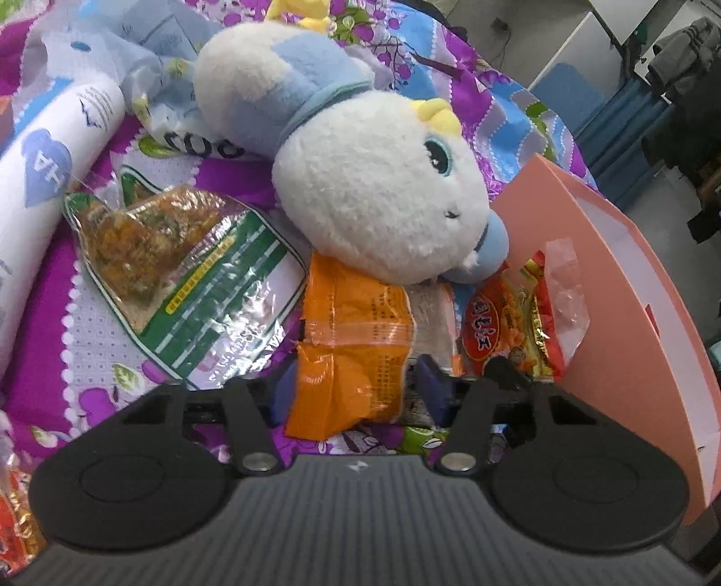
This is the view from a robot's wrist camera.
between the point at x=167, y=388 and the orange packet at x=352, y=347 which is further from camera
orange packet at x=352, y=347

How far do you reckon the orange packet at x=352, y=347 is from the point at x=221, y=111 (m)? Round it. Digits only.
0.16

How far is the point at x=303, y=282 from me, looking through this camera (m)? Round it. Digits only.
0.19

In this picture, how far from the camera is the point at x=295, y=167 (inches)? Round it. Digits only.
6

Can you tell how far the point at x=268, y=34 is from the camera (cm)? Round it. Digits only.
16

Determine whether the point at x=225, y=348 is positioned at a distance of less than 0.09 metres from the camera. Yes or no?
No

